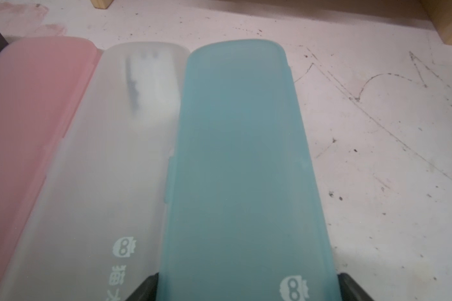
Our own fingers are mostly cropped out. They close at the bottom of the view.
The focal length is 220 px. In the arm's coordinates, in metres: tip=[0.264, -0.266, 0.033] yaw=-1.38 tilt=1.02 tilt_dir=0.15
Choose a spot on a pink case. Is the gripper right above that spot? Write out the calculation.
Pink case: at (5, 129)
Spot straight below the gripper: (244, 290)
Gap right in the image ≈ -0.168 m
Gap up in the image ≈ 0.091 m
Image right, in the arm's axes = (cos(yaw), sin(yaw)) = (cos(-1.38), sin(-1.38)) = (0.190, -0.982)
Image up, in the arm's axes = (-sin(yaw), cos(yaw)) = (0.982, 0.190)
Move = gap right × image right + gap up × image up = -0.168 × (0.190, -0.982) + 0.091 × (0.982, 0.190) = (0.057, 0.182) m
Target = tip + move = (0.264, -0.266) + (0.057, 0.182) = (0.321, -0.084) m
Length of the move = √(0.057² + 0.182²) = 0.191 m
Lined up (within 0.02 m)? 0.191 ≥ 0.02, so no
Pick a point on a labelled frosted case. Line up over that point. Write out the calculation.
Labelled frosted case: at (258, 178)
Spot straight below the gripper: (244, 290)
Gap right in the image ≈ 0.006 m
Gap up in the image ≈ 0.046 m
Image right, in the arm's axes = (cos(yaw), sin(yaw)) = (cos(-1.38), sin(-1.38)) = (0.190, -0.982)
Image up, in the arm's axes = (-sin(yaw), cos(yaw)) = (0.982, 0.190)
Move = gap right × image right + gap up × image up = 0.006 × (0.190, -0.982) + 0.046 × (0.982, 0.190) = (0.046, 0.003) m
Target = tip + move = (0.264, -0.266) + (0.046, 0.003) = (0.310, -0.263) m
Length of the move = √(0.046² + 0.003²) = 0.046 m
Lined up before moving (within 0.02 m)? 0.046 ≥ 0.02, so no
